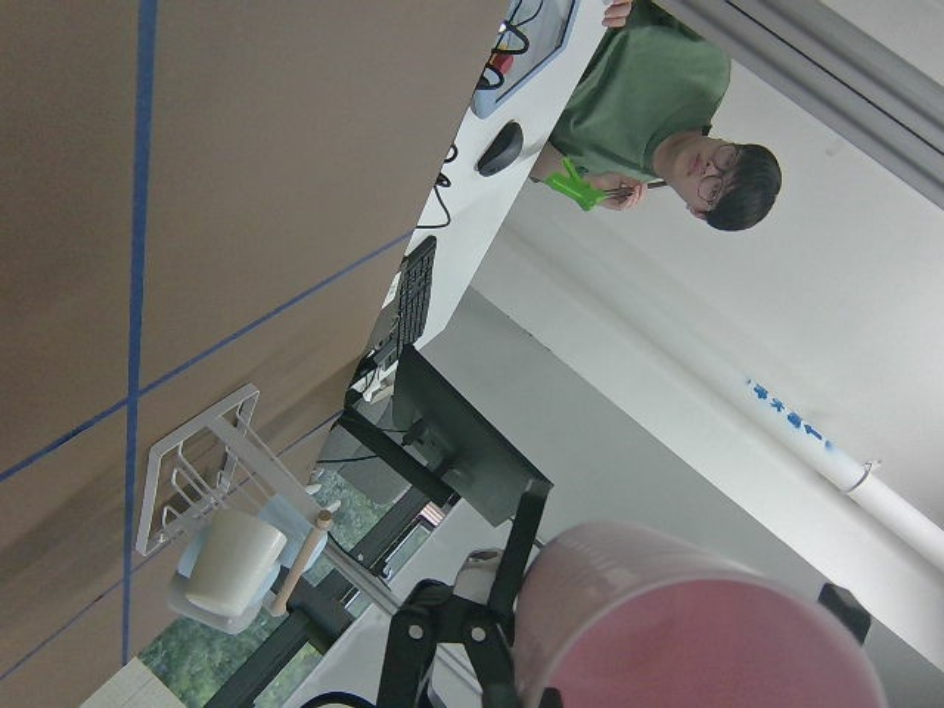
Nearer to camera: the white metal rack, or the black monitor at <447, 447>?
the white metal rack
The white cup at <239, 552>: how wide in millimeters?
65 millimetres
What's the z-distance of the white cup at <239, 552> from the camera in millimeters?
651 millimetres
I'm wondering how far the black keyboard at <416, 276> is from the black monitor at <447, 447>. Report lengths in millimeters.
321 millimetres
